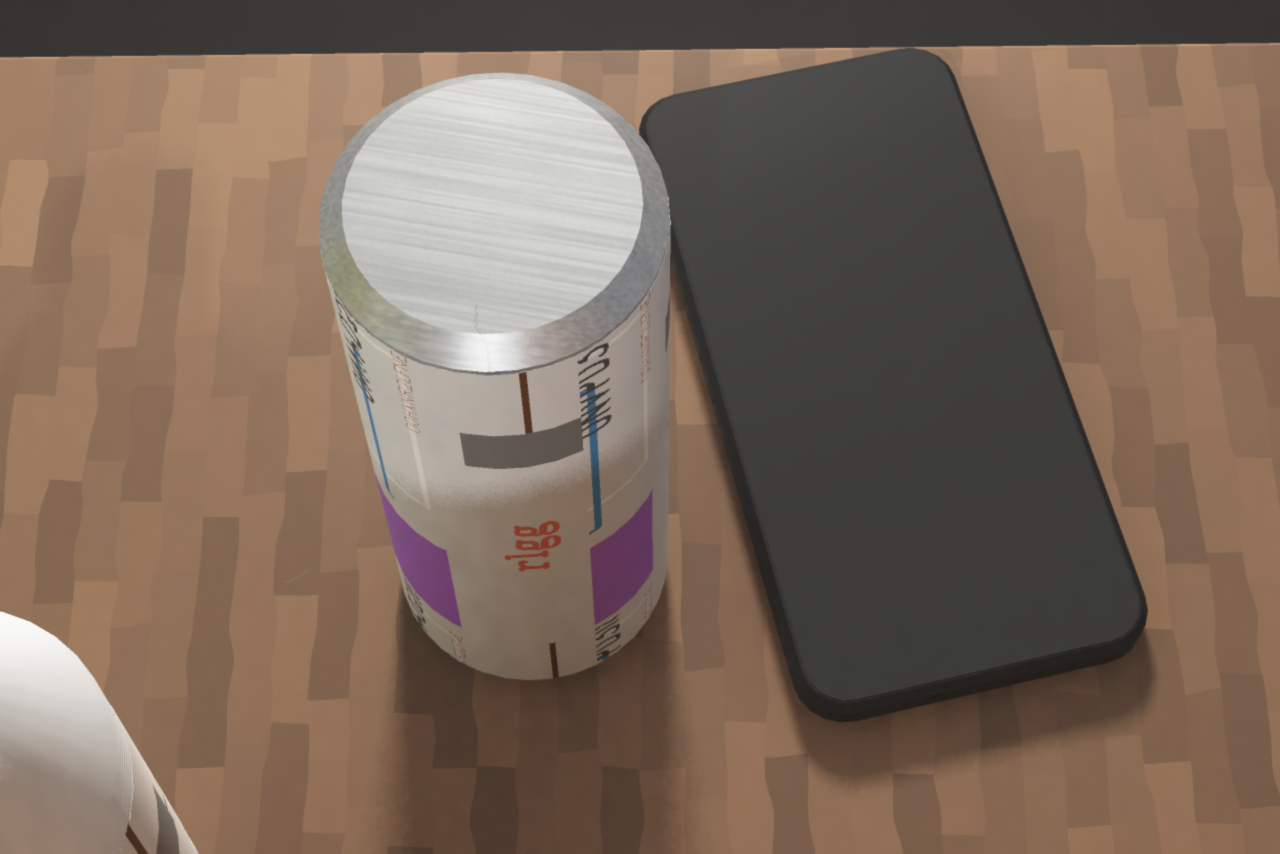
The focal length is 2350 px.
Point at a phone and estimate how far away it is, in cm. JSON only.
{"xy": [887, 389], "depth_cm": 47.8}
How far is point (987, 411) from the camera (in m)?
0.47
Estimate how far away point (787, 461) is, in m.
0.47
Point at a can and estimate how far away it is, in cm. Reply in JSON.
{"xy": [510, 363], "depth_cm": 34.2}
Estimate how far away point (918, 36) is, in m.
1.61
